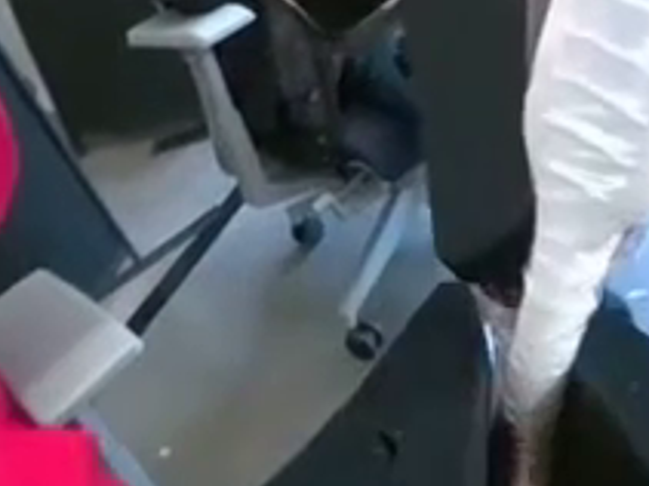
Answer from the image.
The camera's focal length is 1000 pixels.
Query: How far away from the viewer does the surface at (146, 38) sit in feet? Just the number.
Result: 4.9
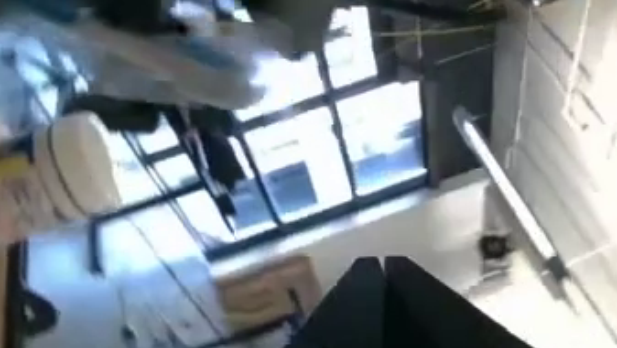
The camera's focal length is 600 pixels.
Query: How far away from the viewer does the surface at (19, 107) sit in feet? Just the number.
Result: 10.0
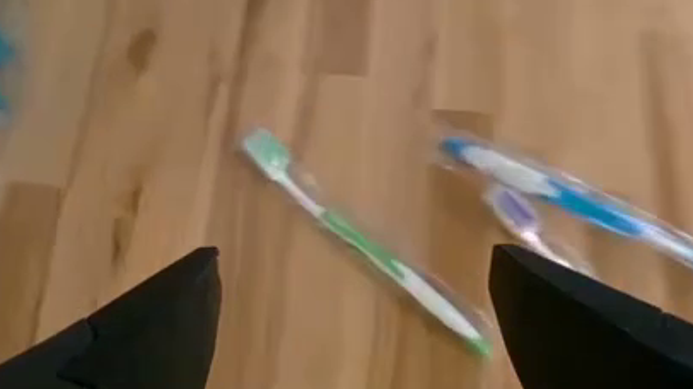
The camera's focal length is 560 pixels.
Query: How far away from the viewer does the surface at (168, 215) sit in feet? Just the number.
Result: 1.1
